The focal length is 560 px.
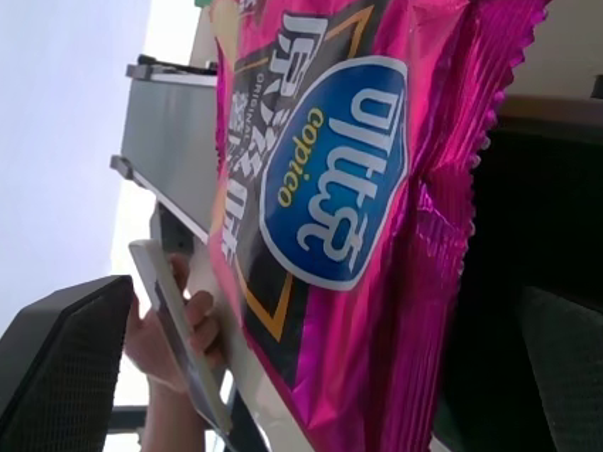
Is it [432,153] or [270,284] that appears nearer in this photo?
[432,153]

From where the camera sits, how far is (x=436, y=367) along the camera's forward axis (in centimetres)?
8.7

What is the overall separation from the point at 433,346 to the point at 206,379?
35.0 cm

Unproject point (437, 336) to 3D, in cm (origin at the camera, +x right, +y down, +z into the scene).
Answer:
(2.1, 1.7, 8.6)

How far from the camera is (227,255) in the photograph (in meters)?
0.15

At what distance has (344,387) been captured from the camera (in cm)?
9.4

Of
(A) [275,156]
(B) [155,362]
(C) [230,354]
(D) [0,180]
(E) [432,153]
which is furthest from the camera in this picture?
(D) [0,180]

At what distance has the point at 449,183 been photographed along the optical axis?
0.08m

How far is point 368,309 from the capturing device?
90mm

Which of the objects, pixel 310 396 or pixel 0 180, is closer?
pixel 310 396

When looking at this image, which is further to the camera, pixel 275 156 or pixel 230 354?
pixel 230 354

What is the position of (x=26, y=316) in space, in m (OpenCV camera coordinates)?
(-0.039, 0.013, 0.075)

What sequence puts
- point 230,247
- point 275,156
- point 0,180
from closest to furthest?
point 275,156 → point 230,247 → point 0,180

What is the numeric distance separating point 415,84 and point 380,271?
1.13 inches

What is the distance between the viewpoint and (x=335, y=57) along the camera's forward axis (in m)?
0.11

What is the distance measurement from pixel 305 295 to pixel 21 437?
0.06 metres

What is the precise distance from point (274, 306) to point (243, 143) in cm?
5.1

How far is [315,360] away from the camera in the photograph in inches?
4.07

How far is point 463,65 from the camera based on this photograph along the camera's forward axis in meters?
0.08

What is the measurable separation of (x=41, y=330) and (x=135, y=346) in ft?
1.55

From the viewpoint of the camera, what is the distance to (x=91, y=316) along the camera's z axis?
0.268ft

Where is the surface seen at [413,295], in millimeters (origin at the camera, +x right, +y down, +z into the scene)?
(17, 11, 85)
